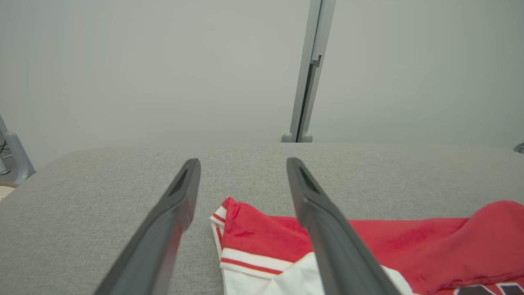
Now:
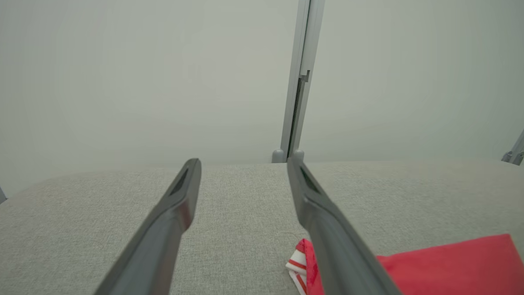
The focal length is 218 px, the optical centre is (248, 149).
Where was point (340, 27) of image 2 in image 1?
[353, 13]
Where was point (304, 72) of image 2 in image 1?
[315, 58]
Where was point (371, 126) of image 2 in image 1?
[380, 113]
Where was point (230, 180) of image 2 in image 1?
[242, 154]
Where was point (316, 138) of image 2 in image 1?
[325, 123]
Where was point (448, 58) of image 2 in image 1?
[461, 46]
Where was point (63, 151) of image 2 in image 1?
[87, 128]
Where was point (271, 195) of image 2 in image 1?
[279, 167]
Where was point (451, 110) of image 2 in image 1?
[462, 99]
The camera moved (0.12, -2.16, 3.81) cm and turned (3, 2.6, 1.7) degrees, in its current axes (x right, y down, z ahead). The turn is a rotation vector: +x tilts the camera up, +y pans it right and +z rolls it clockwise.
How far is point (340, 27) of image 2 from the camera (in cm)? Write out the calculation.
Match in image 1: (353, 13)
Lens distortion: small
With the camera's turn undone = (353, 13) rotated by (-3, -2.6, -1.7) degrees = (334, 28)
Shift in x = 334 - 340 = -6 px, too small to triangulate
Estimated depth ≈ 61.6 cm
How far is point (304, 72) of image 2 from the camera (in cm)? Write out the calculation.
Match in image 1: (315, 58)
Lens distortion: small
With the camera's turn undone = (315, 58) rotated by (-3, -2.6, -1.7) degrees = (301, 70)
Shift in x = 301 - 304 = -3 px, too small to triangulate
Estimated depth ≈ 66.9 cm
